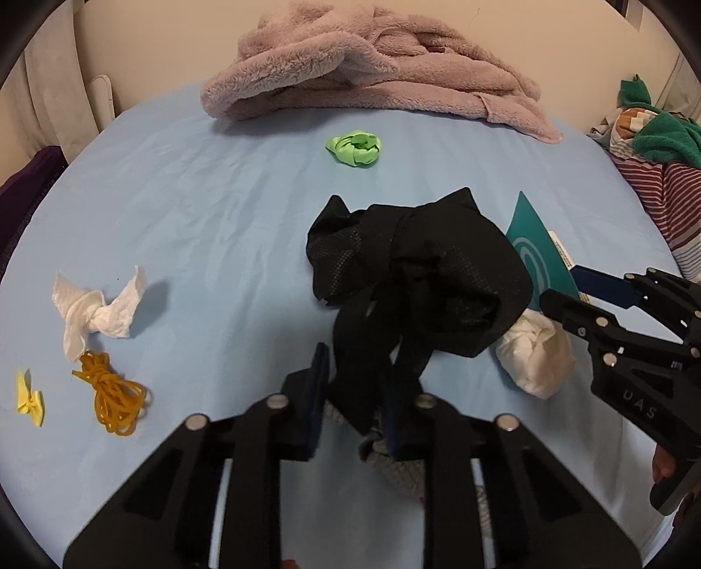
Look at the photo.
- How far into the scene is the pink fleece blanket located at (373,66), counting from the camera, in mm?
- 220 mm
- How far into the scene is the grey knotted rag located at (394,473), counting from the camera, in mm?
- 100 mm
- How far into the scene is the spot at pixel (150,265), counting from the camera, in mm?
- 172 mm
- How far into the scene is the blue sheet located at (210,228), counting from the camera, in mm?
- 192 mm
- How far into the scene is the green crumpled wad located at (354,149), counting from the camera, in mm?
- 225 mm
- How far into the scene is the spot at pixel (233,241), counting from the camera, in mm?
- 186 mm
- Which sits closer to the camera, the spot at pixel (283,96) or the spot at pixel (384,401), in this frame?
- The spot at pixel (384,401)
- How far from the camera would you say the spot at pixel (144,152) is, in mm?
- 266 mm
